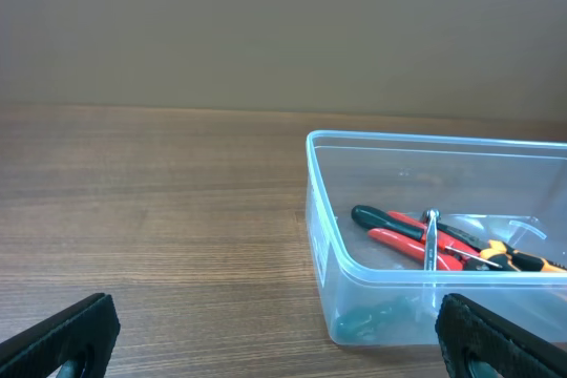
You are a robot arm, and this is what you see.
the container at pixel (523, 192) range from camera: 0.39 meters
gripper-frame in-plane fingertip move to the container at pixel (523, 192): 0.28 meters right, then 0.10 meters down
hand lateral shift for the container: 0.28 meters right
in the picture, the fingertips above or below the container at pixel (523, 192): below
